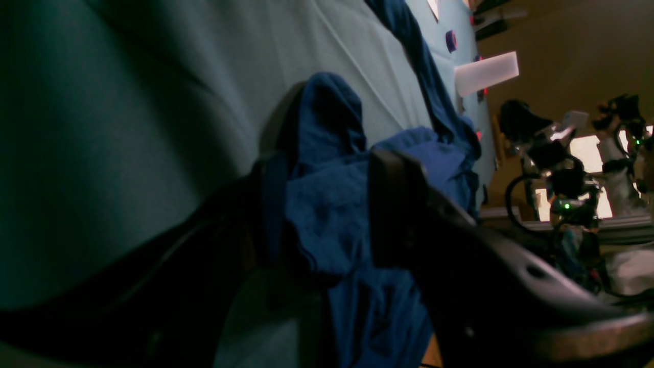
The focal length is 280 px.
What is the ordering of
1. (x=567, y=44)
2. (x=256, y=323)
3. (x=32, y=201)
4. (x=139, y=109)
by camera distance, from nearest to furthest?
(x=32, y=201)
(x=139, y=109)
(x=256, y=323)
(x=567, y=44)

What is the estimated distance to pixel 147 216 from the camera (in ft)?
0.412

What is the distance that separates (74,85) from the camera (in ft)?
0.361

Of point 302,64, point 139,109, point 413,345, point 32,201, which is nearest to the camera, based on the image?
point 32,201

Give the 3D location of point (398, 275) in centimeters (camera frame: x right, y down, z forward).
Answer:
(6.7, 8.9, 28.1)

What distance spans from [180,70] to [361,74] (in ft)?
0.677

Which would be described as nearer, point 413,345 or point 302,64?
point 302,64

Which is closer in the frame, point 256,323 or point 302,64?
point 256,323

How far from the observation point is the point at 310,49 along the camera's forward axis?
0.772ft

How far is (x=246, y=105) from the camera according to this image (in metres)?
0.175

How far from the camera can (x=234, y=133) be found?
6.49 inches

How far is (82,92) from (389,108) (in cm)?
30.5

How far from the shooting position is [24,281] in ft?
0.307

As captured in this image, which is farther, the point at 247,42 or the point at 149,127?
the point at 247,42

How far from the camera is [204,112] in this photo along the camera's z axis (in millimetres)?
152

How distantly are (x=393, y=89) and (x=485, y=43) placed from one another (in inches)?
113.90

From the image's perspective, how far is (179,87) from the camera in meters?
0.142

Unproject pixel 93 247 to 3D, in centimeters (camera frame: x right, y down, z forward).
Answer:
(-9.5, 2.4, 10.9)

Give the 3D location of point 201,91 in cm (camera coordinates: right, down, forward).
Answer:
(-7.2, -5.2, 15.1)

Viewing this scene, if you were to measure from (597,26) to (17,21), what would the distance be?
3.320m

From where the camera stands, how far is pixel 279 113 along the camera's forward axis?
0.645 ft

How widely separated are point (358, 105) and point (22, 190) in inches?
8.92

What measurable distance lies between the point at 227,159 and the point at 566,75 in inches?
120.07
